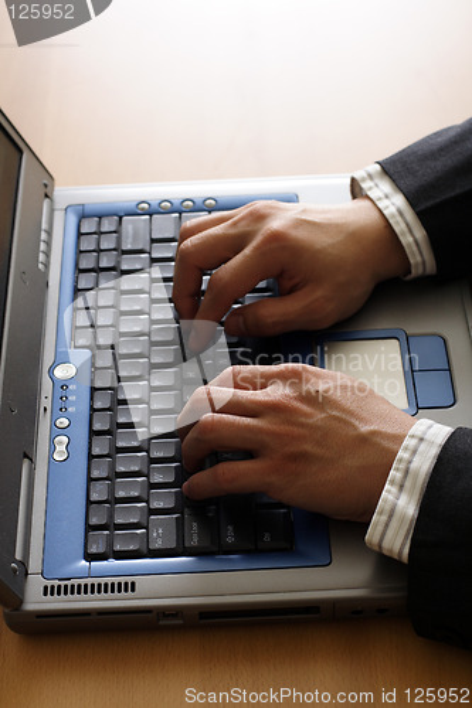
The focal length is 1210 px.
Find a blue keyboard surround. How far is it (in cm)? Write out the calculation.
Position in the image: (80, 438)
Edges: (85, 206), (156, 571)
Size in the image = sqrt((156 - 85)**2 + (571 - 206)**2) = 372 px
Actual size ~ 21.3 cm
Depth = focal length * actual size / size in the image = 1210 * 21.3 / 372 = 69.3 cm
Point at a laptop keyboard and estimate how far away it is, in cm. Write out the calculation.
Position in the image: (153, 401)
Edges: (116, 217), (184, 554)
Size in the image = sqrt((184 - 116)**2 + (554 - 217)**2) = 344 px
Actual size ~ 20.6 cm
Depth = focal length * actual size / size in the image = 1210 * 20.6 / 344 = 72.5 cm
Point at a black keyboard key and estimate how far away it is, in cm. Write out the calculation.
Position in the image: (237, 524)
Edges: (237, 497), (237, 551)
Size in the image = 551 - 497 = 54 px
Actual size ~ 3.0 cm
Depth = focal length * actual size / size in the image = 1210 * 3.0 / 54 = 67.2 cm
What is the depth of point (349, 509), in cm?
67.0
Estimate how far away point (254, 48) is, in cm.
94.9
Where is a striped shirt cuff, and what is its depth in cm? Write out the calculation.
Position in the image: (406, 490)
Edges: (381, 552), (431, 421)
Size in the image = sqrt((431 - 381)**2 + (552 - 421)**2) = 140 px
Actual size ~ 7.6 cm
Depth = focal length * actual size / size in the image = 1210 * 7.6 / 140 = 65.7 cm
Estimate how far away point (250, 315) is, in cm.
73.7
